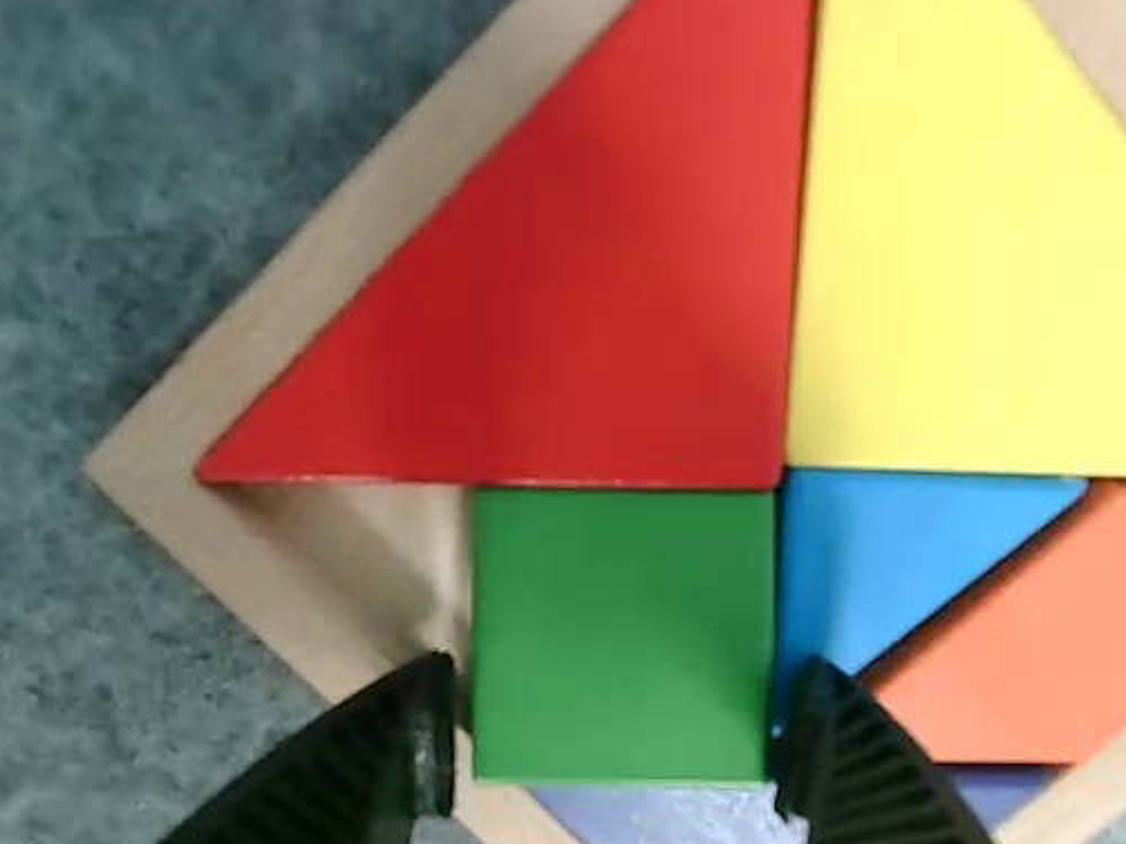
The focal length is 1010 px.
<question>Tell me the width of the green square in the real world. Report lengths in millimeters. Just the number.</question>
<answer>36</answer>
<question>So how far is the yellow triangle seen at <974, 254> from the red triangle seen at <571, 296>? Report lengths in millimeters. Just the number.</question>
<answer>44</answer>
